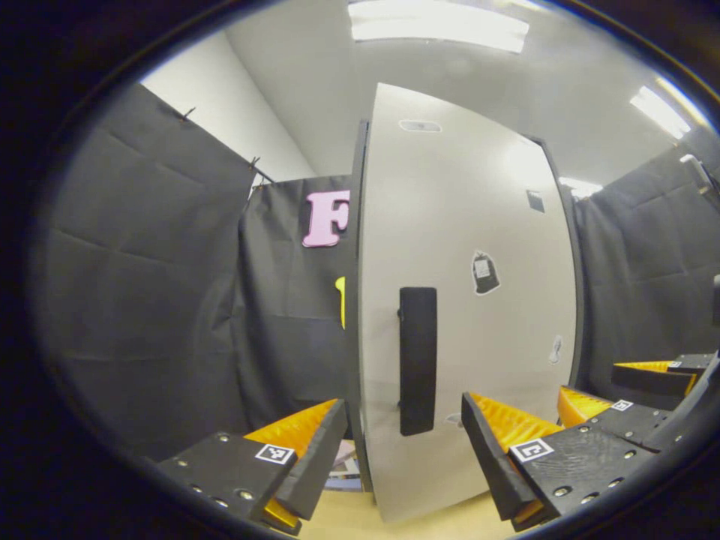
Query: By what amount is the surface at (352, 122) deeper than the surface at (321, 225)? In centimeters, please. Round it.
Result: 80cm.
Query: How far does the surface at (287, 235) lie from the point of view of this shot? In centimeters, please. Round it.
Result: 106cm.
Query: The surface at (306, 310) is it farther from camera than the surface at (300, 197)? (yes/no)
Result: No.
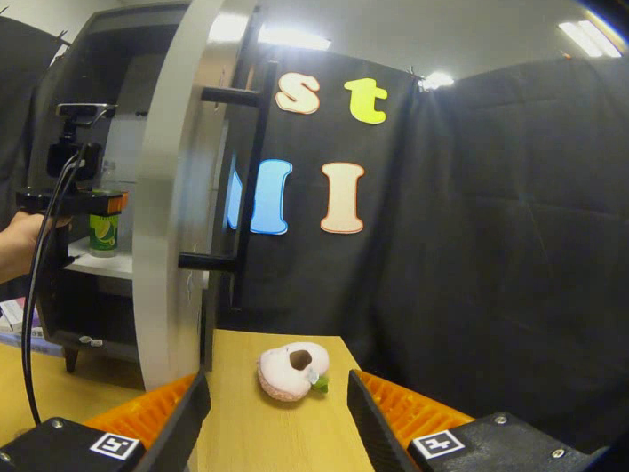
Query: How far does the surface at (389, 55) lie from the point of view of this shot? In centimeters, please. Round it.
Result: 114cm.
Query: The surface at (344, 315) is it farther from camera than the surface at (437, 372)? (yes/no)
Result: Yes.
